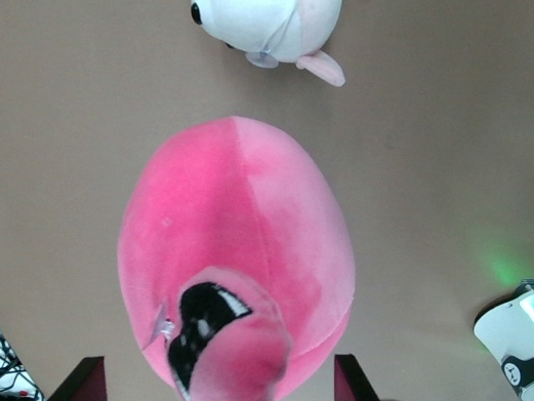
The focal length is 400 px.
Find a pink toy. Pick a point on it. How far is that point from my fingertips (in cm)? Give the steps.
Where the fingertips would meet: at (220, 362), depth ≈ 16.4 cm
Pink toy: at (236, 256), depth ≈ 18.9 cm
Forward = object depth - fingertip depth = 18.9 - 16.4 = 2.5 cm
Right of the fingertips ≈ 0.6 cm
Down from the fingertips ≈ -4.1 cm
Straight-line distance = √(forward² + right² + down²) = √(2.5² + 0.6² + (-4.1)²) = 4.8 cm
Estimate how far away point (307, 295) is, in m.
0.198
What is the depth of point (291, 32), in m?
0.285
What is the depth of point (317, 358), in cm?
21.1
